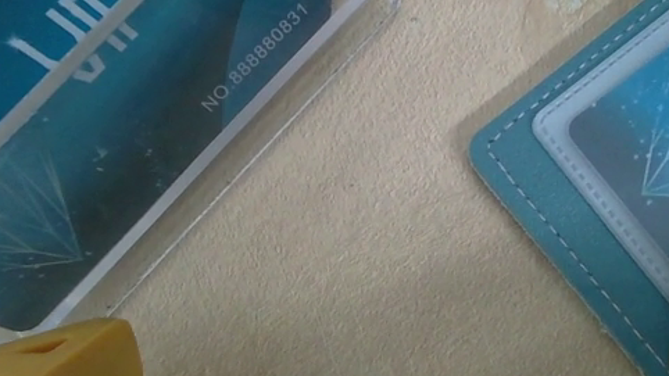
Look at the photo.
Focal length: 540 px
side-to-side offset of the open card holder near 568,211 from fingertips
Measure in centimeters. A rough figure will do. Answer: 3 to the right
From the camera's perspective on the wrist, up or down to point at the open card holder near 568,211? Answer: up
